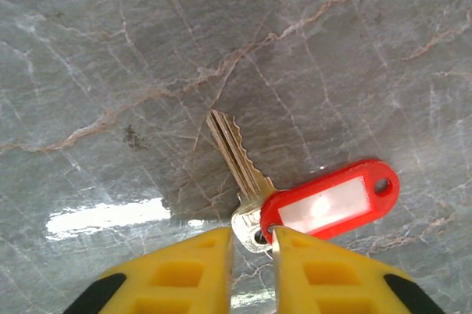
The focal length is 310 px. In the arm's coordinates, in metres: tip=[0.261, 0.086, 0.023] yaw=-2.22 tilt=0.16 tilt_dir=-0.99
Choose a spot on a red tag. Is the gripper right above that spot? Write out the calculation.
Red tag: at (352, 197)
Going straight down, the gripper lands at: (252, 221)
Error right in the picture ≈ 0.033 m
Error up in the picture ≈ 0.009 m
Picture right, in the arm's axes = (cos(yaw), sin(yaw)) = (cos(-2.22), sin(-2.22)) = (-0.605, -0.797)
Picture up, in the arm's axes = (-sin(yaw), cos(yaw)) = (0.797, -0.605)
Move = error right × picture right + error up × picture up = 0.033 × (-0.605, -0.797) + 0.009 × (0.797, -0.605) = (-0.013, -0.032) m
New position = tip + move = (0.261, 0.086) + (-0.013, -0.032) = (0.248, 0.054) m
Distance to move = √((-0.013)² + (-0.032)²) = 0.035 m
Lined up (within 0.02 m)? 0.035 ≥ 0.02, so no
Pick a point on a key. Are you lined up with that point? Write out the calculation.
Key: at (255, 187)
Going straight down, the gripper lands at: (252, 221)
Error right in the picture ≈ 0.000 m
Error up in the picture ≈ 0.013 m
Picture right, in the arm's axes = (cos(yaw), sin(yaw)) = (cos(-2.22), sin(-2.22)) = (-0.605, -0.797)
Picture up, in the arm's axes = (-sin(yaw), cos(yaw)) = (0.797, -0.605)
Move = error right × picture right + error up × picture up = 0.000 × (-0.605, -0.797) + 0.013 × (0.797, -0.605) = (0.010, -0.008) m
New position = tip + move = (0.261, 0.086) + (0.010, -0.008) = (0.271, 0.078) m
Distance to move = √(0.010² + (-0.008)²) = 0.013 m
Lined up (within 0.02 m)? 0.013 < 0.02, so yes
